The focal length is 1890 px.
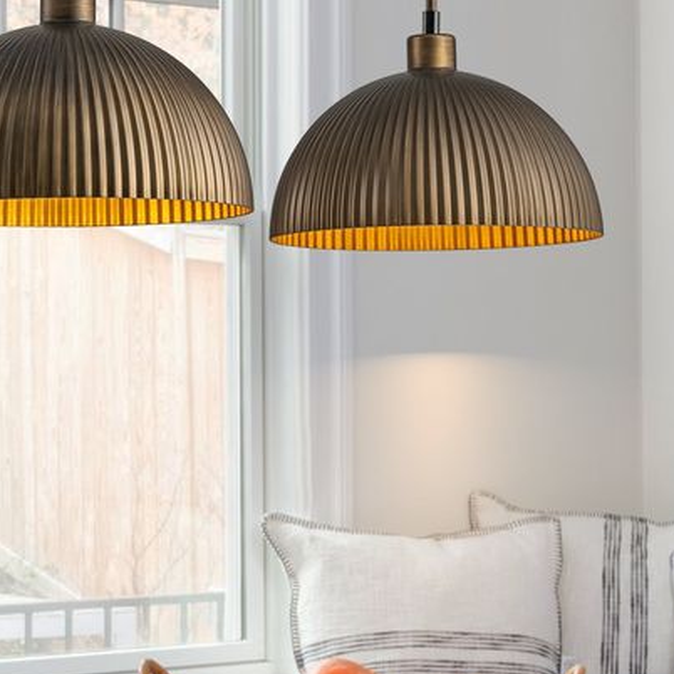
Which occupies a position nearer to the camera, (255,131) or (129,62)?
(129,62)

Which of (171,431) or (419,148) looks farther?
(171,431)

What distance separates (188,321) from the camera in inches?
152

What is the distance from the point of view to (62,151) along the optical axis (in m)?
1.89

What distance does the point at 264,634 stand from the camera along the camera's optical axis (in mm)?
3880

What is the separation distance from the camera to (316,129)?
7.80 ft

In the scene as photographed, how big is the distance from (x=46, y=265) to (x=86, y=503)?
0.48 m

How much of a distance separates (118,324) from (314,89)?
2.03 feet

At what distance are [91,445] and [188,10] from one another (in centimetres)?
92

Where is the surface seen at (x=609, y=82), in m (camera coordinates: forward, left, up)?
(4.24, -0.61, 0.57)

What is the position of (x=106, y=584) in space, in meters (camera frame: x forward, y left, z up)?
(3.76, 0.46, -0.49)

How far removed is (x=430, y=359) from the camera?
3994mm

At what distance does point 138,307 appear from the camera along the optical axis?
3808mm

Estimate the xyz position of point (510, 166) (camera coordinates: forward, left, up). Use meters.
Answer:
(2.21, -0.20, 0.20)

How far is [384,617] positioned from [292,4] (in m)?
1.26

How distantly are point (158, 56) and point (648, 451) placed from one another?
248 centimetres

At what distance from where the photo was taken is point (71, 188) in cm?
188

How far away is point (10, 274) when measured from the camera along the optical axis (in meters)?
3.67

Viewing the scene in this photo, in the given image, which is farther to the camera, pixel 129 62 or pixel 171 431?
pixel 171 431

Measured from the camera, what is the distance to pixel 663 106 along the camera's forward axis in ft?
13.9

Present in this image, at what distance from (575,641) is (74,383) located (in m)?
1.12
